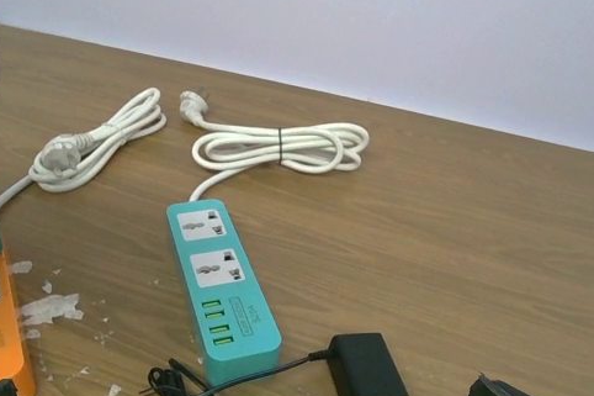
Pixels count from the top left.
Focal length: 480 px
[request] What's the minimum gripper opening that fits around the teal power strip at column 240, row 339? Reply in plain English.
[reply] I'd say 49 mm.
